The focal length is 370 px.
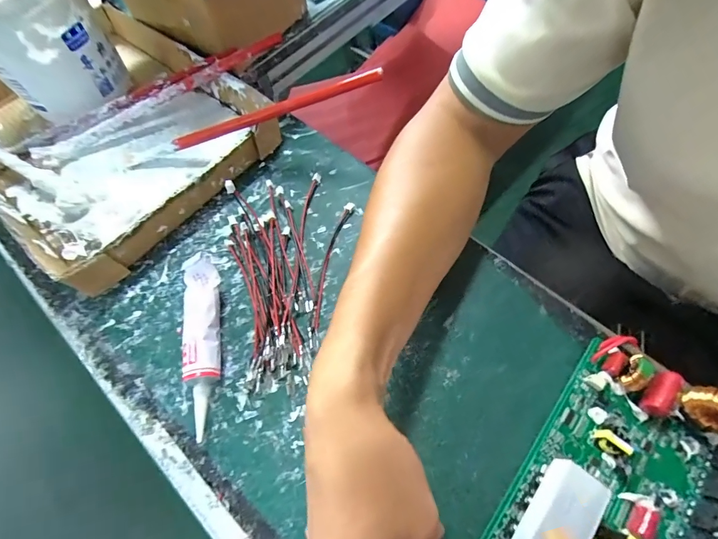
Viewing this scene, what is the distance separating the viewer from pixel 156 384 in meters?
0.28

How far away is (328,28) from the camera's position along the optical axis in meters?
0.48

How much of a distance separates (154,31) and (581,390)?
1.815 feet

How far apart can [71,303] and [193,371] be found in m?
0.15

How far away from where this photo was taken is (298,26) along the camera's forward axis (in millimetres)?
447

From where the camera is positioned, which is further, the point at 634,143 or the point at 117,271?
the point at 117,271

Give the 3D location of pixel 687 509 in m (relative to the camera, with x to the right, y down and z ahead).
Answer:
(0.201, 0.147, 0.228)

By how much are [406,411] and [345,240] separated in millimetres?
146

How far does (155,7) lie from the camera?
0.43 metres

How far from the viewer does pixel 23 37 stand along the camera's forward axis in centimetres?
33.1

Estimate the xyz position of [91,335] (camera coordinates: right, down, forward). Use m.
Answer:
(-0.216, 0.054, 0.302)

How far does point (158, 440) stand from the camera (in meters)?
0.27

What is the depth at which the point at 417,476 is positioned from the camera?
0.18 m

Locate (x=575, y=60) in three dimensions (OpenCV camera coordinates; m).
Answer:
(0.131, -0.126, 0.226)

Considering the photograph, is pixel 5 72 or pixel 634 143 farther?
pixel 5 72

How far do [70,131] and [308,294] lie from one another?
320 millimetres

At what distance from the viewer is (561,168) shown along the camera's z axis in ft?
1.61

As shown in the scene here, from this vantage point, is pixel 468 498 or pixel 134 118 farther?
pixel 134 118

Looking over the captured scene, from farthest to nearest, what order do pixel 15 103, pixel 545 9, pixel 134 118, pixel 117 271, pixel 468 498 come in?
pixel 15 103, pixel 134 118, pixel 117 271, pixel 468 498, pixel 545 9

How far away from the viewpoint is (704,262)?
296 mm

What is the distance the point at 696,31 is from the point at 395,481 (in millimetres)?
274

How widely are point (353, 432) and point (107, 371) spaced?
0.733ft

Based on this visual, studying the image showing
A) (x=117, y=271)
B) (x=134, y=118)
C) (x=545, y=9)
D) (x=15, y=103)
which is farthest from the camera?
(x=15, y=103)
